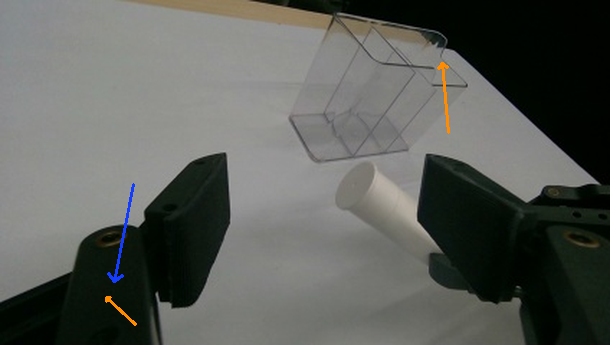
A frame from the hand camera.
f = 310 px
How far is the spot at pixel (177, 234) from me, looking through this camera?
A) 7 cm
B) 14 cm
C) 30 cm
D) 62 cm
A)
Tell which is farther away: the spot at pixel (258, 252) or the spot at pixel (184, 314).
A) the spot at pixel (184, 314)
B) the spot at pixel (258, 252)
B)
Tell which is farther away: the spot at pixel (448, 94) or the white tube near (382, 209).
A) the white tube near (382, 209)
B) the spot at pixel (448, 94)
B)
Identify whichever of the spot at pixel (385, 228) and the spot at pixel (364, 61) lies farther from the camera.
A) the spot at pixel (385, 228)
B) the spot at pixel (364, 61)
B)
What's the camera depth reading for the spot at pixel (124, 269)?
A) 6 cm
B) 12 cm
A)
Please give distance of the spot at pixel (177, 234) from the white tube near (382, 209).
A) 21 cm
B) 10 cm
B)
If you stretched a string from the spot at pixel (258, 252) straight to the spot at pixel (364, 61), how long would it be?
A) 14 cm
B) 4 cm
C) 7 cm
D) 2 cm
A)
